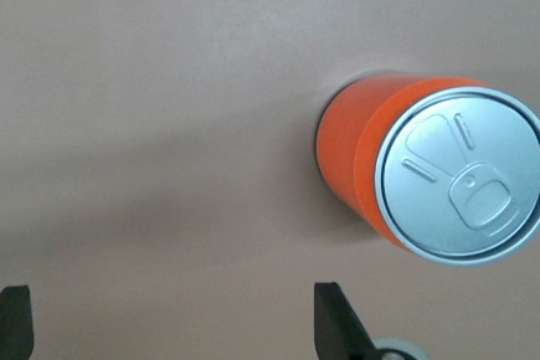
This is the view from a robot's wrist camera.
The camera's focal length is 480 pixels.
Lining my fingers up with the orange can takes a sideways move of 9 inches right.
